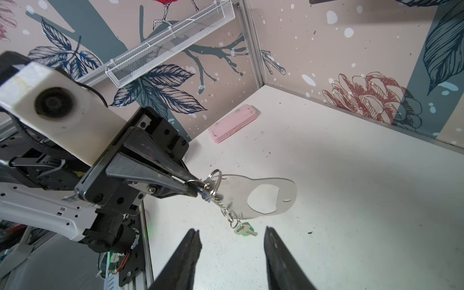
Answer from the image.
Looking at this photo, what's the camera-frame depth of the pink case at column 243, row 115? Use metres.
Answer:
I'd say 0.664 m.
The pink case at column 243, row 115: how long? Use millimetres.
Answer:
It's 202 mm long.
